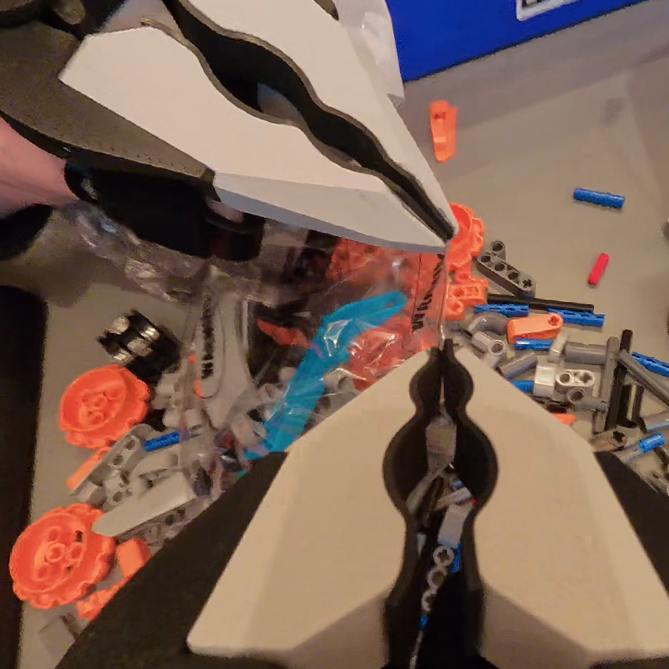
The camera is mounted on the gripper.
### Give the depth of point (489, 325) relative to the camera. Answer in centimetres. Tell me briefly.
22.7 cm from the camera.

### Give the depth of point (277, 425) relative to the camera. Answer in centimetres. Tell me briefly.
20.8 cm from the camera.

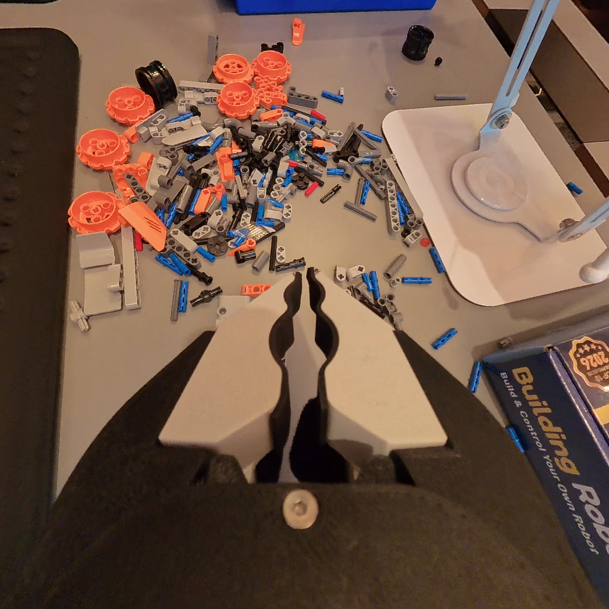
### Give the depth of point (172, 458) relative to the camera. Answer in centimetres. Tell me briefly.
6.0 cm from the camera.

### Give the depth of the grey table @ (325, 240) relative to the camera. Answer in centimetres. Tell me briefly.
25.2 cm from the camera.

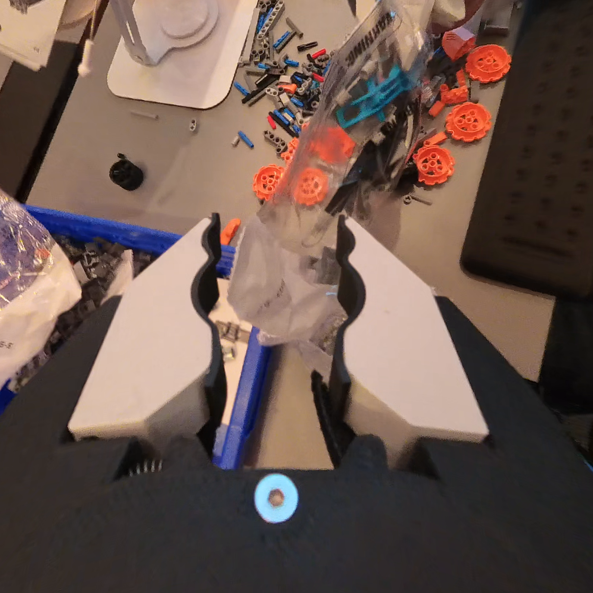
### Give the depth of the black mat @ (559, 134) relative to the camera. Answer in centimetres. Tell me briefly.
30.6 cm from the camera.

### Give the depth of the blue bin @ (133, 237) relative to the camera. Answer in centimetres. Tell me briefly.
29.1 cm from the camera.

